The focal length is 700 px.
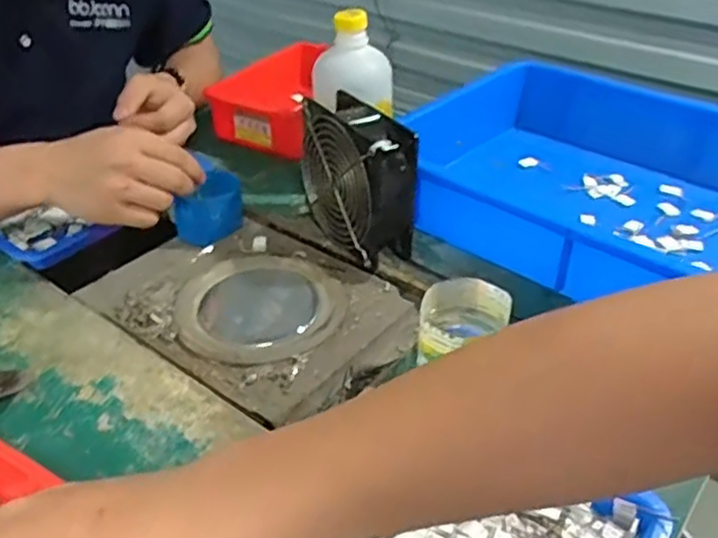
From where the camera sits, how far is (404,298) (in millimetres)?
583

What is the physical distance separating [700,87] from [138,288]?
953mm

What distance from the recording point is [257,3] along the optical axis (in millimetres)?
1505

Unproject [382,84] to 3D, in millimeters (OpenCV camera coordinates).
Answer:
(22, -170, 645)

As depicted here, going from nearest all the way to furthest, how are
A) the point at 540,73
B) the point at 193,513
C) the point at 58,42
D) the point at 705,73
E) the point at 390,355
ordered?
1. the point at 193,513
2. the point at 390,355
3. the point at 58,42
4. the point at 540,73
5. the point at 705,73

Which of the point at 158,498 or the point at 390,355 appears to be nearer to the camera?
the point at 158,498

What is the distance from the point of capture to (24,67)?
0.658 metres

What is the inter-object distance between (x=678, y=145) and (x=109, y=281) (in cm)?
55.4

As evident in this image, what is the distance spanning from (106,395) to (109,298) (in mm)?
106

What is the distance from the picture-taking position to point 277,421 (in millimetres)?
476

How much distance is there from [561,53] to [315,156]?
773 millimetres

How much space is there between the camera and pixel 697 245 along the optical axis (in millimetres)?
605

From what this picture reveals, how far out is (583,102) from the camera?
757 millimetres

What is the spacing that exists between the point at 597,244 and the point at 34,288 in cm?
44.3

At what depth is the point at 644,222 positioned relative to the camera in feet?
2.079

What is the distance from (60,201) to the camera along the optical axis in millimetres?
553

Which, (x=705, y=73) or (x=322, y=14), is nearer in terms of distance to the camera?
(x=705, y=73)

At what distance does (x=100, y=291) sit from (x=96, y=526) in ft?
1.152

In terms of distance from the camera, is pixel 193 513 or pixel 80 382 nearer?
pixel 193 513

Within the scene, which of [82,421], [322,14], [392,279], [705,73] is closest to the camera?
[82,421]

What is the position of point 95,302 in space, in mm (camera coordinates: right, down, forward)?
(-214, 27, 563)

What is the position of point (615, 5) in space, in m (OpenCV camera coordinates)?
(0.408, -0.419, 1.123)

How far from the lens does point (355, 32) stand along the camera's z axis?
24.24 inches
